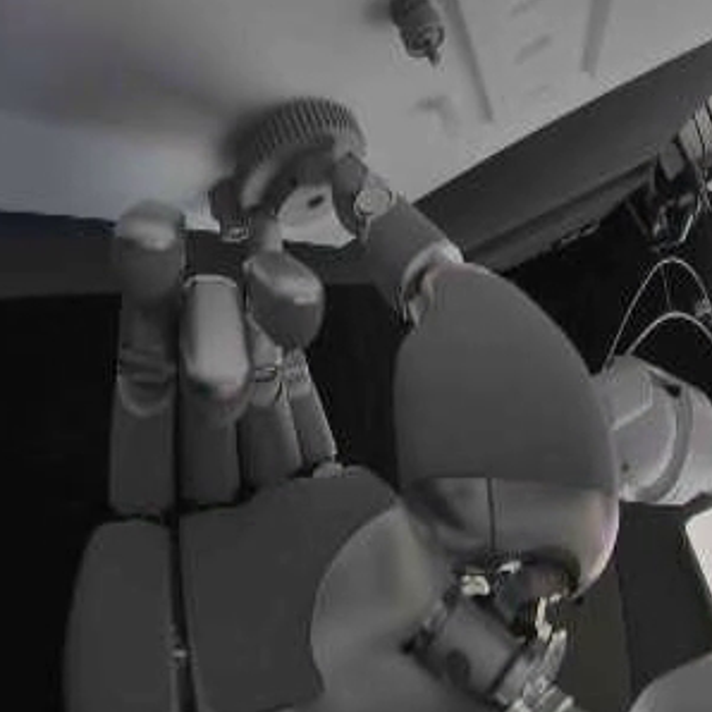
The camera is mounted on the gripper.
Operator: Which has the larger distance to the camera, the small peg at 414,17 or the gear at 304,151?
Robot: the gear
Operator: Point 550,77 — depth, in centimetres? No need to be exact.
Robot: 12 cm
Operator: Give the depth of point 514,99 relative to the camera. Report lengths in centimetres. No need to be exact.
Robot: 13 cm
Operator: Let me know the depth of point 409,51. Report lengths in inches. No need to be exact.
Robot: 3 in
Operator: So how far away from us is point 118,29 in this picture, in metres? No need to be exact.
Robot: 0.05 m
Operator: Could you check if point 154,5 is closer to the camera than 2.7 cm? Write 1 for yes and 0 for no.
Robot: 0
